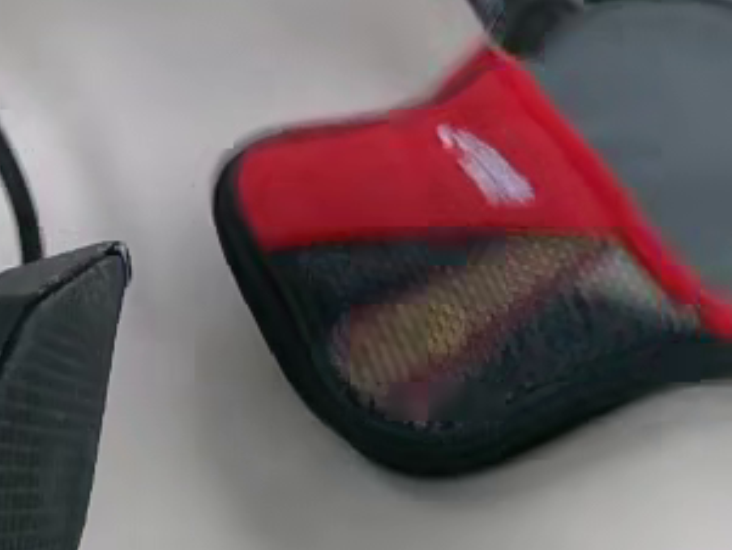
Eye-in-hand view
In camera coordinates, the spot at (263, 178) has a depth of 28.6 cm.
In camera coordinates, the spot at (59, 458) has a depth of 8.3 cm.
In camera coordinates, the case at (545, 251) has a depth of 29.2 cm.
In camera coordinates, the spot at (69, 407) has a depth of 8.6 cm.
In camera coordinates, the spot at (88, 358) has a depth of 9.1 cm.
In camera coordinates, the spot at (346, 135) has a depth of 30.3 cm.
